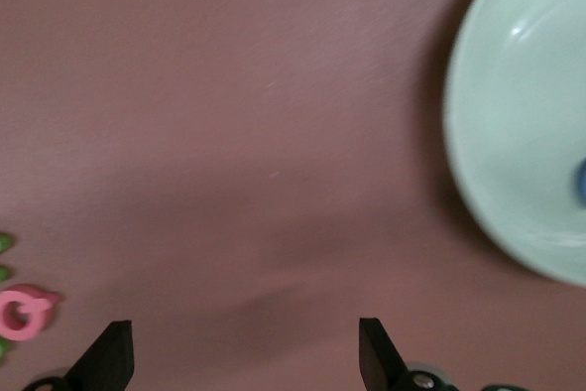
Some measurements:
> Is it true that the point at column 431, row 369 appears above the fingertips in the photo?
Nope
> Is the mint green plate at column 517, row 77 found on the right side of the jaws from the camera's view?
Yep
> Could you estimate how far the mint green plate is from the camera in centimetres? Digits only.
20.3
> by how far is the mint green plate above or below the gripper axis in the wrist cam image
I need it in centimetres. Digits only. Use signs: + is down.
-11.2
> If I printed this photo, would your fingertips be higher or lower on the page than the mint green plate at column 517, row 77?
Lower
